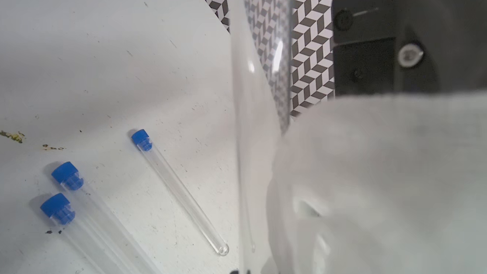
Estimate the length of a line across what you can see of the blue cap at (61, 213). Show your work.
True size ≈ 2.3 cm
Opposite edges: (49, 198), (69, 222)
Size in pixels = √((69 - 49)² + (222 - 198)²) = 31 px
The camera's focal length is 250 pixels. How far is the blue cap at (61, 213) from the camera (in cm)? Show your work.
Distance from the camera = focal length · true size / size in pixels = 250 · 2.3 / 31 = 18.5 cm
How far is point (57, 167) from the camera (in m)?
0.203
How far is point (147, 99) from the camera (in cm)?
31.6
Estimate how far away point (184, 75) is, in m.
0.397
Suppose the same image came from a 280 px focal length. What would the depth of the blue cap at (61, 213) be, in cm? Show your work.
Distance from the camera = focal length · true size / size in pixels = 280 · 2.3 / 31 = 20.8 cm
